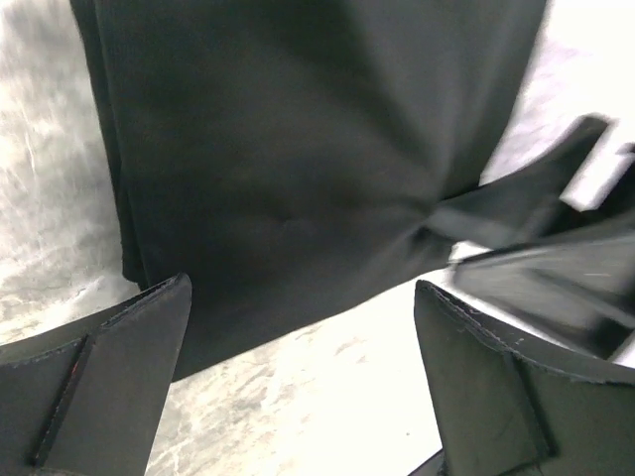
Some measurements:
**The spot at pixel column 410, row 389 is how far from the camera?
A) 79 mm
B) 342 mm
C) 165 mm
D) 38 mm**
B

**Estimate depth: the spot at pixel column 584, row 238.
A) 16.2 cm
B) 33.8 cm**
A

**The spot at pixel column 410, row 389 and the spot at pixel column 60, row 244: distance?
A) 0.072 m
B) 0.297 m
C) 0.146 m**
B

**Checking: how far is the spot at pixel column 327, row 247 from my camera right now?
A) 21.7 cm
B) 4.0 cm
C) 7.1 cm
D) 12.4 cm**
A

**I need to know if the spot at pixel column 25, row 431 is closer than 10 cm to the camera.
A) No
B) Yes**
B

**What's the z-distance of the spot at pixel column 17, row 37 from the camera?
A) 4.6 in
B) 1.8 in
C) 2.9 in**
A

